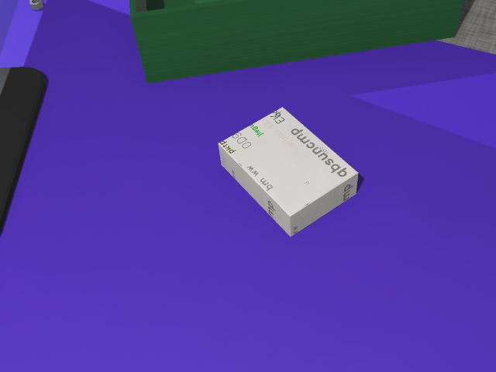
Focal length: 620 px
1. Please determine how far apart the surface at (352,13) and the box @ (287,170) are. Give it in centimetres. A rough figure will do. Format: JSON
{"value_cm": 18}
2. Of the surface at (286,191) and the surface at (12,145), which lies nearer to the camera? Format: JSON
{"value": "surface at (286,191)"}
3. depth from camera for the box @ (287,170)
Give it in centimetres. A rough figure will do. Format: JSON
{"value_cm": 47}
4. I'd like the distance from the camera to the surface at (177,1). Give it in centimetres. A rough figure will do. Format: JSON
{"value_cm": 66}
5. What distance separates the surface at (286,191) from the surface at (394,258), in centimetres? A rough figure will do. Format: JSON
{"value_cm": 9}
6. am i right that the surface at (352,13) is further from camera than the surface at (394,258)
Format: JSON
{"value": true}
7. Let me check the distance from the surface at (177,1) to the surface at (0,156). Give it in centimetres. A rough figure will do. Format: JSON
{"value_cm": 26}
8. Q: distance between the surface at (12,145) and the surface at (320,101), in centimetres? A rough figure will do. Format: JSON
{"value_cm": 27}
